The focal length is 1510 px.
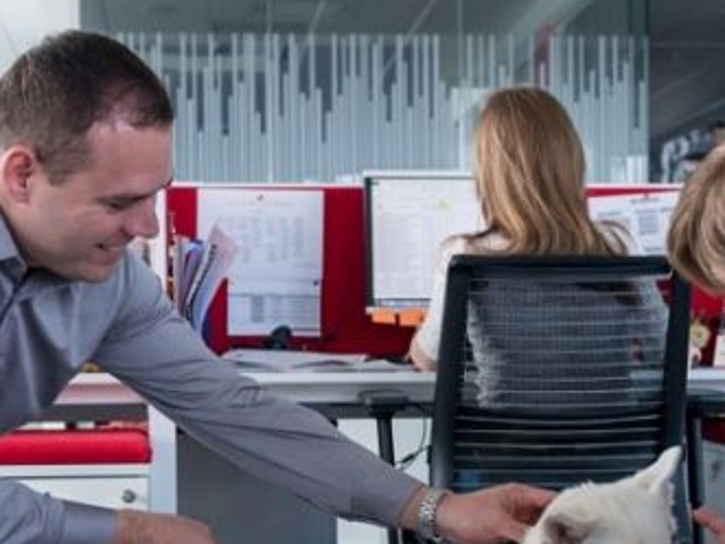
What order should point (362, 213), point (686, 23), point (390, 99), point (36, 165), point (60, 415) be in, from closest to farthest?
1. point (36, 165)
2. point (60, 415)
3. point (362, 213)
4. point (390, 99)
5. point (686, 23)

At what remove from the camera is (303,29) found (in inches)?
300

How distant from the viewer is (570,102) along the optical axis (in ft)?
24.9

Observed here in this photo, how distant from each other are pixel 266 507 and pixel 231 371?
1531 mm

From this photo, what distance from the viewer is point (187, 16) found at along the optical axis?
24.8 feet

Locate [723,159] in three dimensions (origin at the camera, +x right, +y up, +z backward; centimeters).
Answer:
(34, 10, -143)

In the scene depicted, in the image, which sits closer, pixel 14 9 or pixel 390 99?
pixel 390 99

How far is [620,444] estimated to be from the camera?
9.76ft

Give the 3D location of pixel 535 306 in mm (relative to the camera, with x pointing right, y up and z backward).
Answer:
(331, -67, -2902)

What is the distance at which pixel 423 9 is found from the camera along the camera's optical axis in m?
7.71

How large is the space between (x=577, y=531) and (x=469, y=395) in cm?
105

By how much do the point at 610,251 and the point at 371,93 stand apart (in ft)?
14.2

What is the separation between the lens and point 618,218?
13.3 ft

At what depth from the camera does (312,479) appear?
2166 mm

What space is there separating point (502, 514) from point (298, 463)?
312mm

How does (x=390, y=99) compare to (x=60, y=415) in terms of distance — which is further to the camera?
(x=390, y=99)

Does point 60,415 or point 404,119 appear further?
point 404,119

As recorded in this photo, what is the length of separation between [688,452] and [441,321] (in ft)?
2.21

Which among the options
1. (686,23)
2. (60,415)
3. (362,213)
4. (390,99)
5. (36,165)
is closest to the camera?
(36,165)

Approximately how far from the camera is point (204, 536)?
1.87 m

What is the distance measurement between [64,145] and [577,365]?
1.39 meters

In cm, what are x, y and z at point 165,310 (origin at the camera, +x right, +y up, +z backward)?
(-29, -6, -224)

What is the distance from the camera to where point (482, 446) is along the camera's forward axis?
296cm
